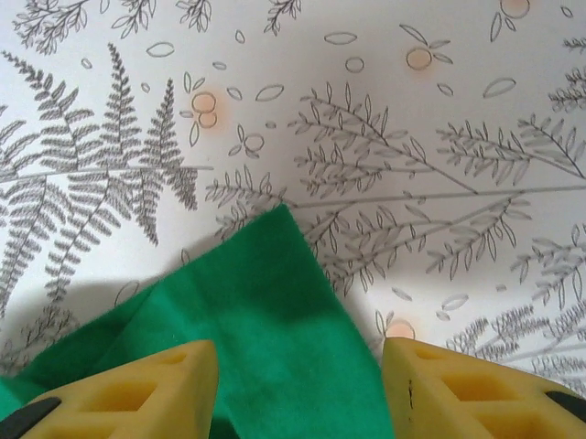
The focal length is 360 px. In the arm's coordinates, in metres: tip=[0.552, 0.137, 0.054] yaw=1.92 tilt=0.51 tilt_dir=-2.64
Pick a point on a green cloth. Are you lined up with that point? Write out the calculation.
Green cloth: pixel (299, 372)
Going straight down, the gripper lands at: (306, 326)
Offset right in the image ≈ -0.003 m
Offset up in the image ≈ -0.016 m
Image right, in the arm's axes = (cos(yaw), sin(yaw)) = (cos(1.92), sin(1.92)) = (-0.342, 0.940)
Image up, in the arm's axes = (-sin(yaw), cos(yaw)) = (-0.940, -0.342)
Move = offset right × image right + offset up × image up = -0.003 × (-0.342, 0.940) + (-0.016) × (-0.940, -0.342) = (0.016, 0.003) m
Target = tip + move = (0.552, 0.137) + (0.016, 0.003) = (0.568, 0.140) m
Distance to move = √(0.016² + 0.003²) = 0.016 m
Lined up (within 0.02 m)? 0.016 < 0.02, so yes
